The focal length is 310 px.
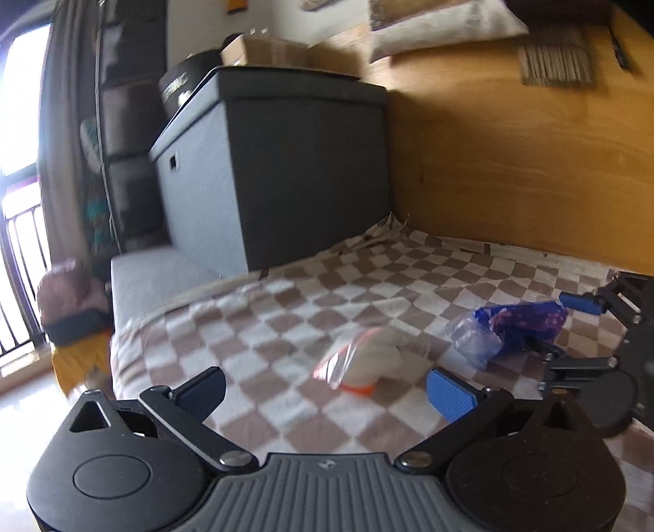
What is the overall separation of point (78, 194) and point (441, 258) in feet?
5.311

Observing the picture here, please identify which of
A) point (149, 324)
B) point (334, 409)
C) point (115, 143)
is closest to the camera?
point (334, 409)

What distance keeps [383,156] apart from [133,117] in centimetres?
91.2

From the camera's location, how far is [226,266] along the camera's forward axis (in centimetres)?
53.8

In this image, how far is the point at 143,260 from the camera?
2.659ft

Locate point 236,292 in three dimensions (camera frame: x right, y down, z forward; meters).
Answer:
(-0.130, -0.008, 0.427)

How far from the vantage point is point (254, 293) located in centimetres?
42.2

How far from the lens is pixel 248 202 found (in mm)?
433

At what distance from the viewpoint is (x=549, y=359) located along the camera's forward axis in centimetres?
19.1

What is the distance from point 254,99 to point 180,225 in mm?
488

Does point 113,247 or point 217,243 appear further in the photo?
point 113,247

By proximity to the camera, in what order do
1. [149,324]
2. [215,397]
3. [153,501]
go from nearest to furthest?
[153,501] < [215,397] < [149,324]

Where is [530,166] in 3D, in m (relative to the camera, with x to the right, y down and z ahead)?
(0.340, -0.220, 0.393)

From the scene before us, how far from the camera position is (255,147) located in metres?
0.410

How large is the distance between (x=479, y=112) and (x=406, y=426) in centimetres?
52.0

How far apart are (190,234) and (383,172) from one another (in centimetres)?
47.4

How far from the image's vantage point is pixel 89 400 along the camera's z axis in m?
0.073

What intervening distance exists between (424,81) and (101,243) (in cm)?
146.2

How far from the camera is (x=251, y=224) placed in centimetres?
44.6

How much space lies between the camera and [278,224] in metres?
0.473

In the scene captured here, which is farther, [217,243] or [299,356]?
[217,243]

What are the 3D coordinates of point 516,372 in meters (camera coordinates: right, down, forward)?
(0.174, 0.068, 0.237)

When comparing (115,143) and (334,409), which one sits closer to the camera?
(334,409)
